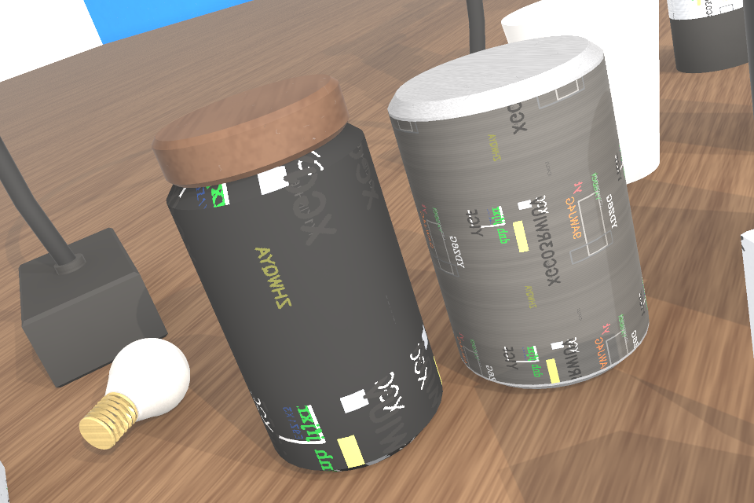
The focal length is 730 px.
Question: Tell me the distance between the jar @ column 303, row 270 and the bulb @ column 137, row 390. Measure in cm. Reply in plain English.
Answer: The actual distance between the jar @ column 303, row 270 and the bulb @ column 137, row 390 is close to 12.7 cm.

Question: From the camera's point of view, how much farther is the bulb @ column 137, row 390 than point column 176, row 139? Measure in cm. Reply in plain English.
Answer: How much farther the bulb @ column 137, row 390 is than point column 176, row 139 from the camera: 9.2 cm.

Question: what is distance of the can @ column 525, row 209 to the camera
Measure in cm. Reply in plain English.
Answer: The depth of the can @ column 525, row 209 is 23.0 cm.

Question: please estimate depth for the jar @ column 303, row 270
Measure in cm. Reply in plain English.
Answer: The image puts the jar @ column 303, row 270 at a depth of 21.8 cm.

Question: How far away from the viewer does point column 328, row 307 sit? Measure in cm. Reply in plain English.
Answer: Point column 328, row 307 appears at a camera distance of 22.4 cm.

